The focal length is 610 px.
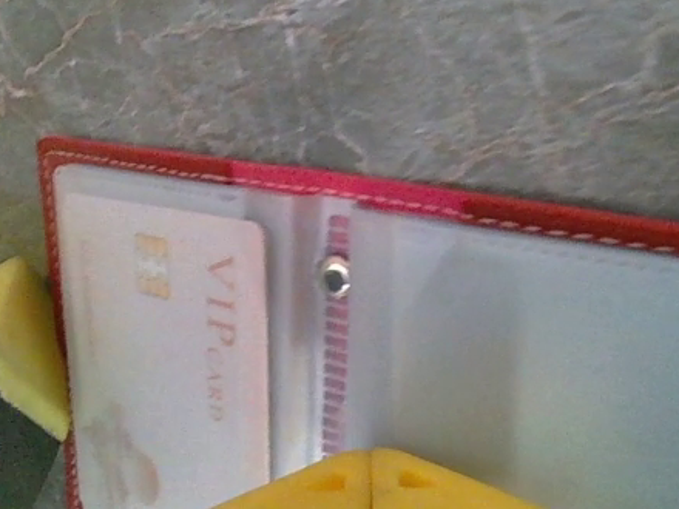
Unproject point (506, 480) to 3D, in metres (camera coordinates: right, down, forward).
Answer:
(0.024, 0.032, 0.085)

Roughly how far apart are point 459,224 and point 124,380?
0.081m

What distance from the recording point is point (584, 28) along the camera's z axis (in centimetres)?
7.0

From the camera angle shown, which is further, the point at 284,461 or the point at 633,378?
the point at 284,461

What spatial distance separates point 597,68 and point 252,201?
0.188 ft

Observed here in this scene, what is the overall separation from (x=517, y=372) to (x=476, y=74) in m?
0.041

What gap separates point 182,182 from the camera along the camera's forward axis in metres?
0.111

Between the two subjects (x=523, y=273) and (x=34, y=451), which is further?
(x=34, y=451)

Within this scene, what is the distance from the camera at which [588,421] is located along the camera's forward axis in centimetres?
7.7

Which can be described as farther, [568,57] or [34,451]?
[34,451]

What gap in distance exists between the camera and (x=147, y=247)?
116 millimetres

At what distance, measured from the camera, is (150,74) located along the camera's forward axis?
11.5 cm

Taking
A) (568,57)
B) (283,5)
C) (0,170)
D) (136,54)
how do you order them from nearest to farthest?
1. (568,57)
2. (283,5)
3. (136,54)
4. (0,170)

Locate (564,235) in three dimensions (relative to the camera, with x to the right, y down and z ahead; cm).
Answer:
(2.9, -0.2, 7.6)

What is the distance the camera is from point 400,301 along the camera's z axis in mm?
90

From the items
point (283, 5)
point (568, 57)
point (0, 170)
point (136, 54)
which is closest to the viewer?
point (568, 57)

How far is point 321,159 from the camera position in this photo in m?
0.096

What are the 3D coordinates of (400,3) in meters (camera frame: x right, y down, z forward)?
(0.008, -0.035, 0.083)

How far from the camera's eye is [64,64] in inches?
5.10

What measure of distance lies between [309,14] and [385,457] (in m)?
0.067

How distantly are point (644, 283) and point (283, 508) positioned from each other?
5.1 cm

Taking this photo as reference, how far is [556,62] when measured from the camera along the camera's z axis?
72 mm
